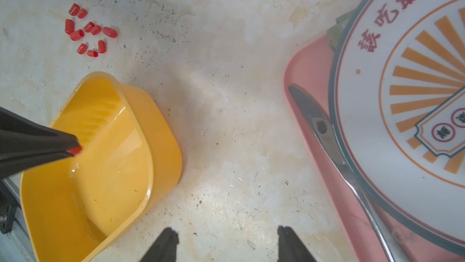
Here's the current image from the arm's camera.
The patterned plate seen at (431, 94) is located 171 mm from the end effector's fingertips.
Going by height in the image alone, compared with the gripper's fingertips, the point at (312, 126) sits higher.
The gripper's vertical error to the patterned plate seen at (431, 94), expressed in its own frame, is 30 mm up.
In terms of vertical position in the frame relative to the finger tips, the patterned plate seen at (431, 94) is further up.
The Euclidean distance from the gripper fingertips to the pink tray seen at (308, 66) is 159 mm.
